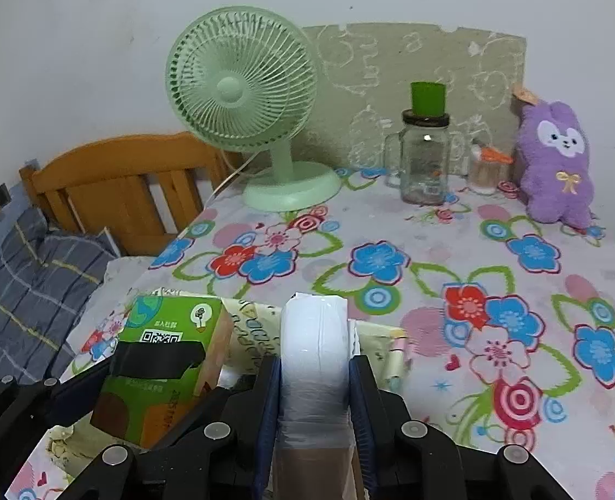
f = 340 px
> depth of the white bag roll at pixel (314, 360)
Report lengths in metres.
0.115m, roughly.
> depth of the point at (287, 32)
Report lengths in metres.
0.348m, roughly.
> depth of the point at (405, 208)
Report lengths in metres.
0.496m, roughly.
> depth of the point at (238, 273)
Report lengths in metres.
0.418m, roughly.
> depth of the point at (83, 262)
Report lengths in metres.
0.797m, roughly.
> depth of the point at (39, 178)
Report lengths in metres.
0.906m, roughly.
